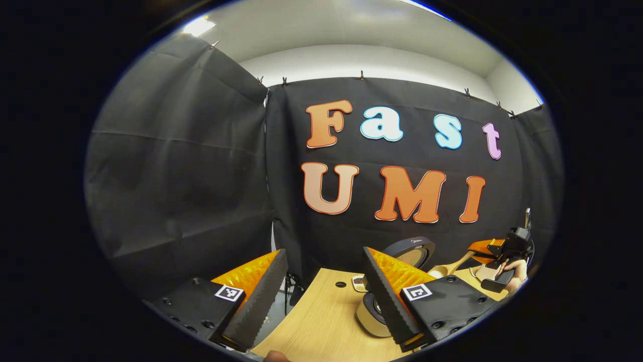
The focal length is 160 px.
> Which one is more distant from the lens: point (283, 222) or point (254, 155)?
point (283, 222)
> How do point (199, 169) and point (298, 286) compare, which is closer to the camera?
point (199, 169)
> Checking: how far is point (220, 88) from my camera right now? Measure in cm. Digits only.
53.0
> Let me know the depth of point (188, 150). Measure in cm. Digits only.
43.5
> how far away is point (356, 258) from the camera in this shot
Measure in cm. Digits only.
84.7
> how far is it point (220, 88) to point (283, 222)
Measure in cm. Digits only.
98.4
